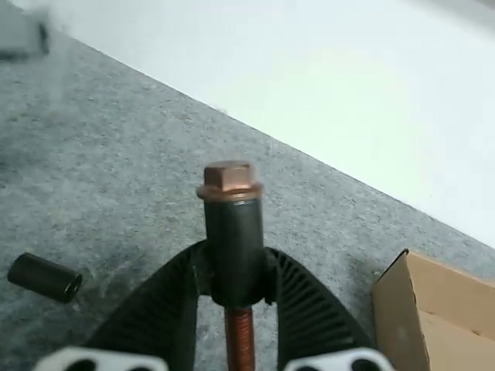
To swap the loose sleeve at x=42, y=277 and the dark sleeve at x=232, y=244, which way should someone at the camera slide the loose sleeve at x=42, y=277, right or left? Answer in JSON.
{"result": "right"}
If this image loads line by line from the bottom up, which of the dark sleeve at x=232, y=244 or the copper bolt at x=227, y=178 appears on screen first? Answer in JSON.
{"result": "the dark sleeve"}
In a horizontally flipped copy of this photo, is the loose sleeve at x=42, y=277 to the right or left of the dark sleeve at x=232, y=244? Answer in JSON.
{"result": "right"}
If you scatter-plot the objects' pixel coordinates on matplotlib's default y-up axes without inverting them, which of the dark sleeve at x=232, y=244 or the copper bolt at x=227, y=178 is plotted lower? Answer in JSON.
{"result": "the copper bolt"}
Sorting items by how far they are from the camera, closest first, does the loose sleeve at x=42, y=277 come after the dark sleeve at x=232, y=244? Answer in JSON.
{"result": "yes"}
